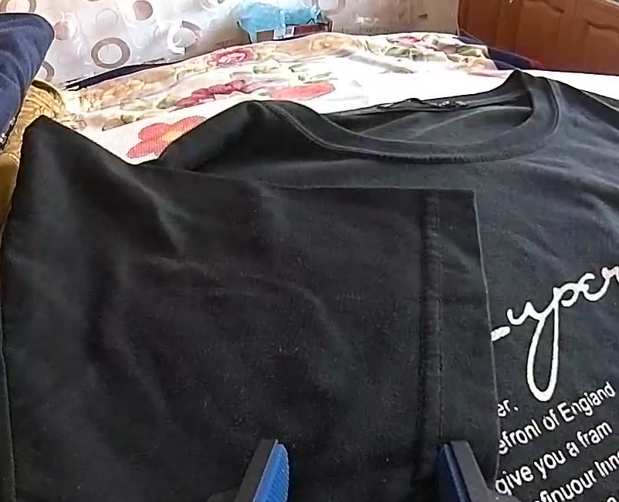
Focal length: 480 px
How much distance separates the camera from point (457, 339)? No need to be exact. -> 15 cm
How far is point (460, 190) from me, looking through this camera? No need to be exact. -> 21 cm
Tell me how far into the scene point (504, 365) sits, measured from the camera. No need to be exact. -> 14 cm
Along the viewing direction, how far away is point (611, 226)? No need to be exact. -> 19 cm
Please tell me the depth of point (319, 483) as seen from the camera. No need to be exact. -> 12 cm
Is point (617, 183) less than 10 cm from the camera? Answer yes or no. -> no
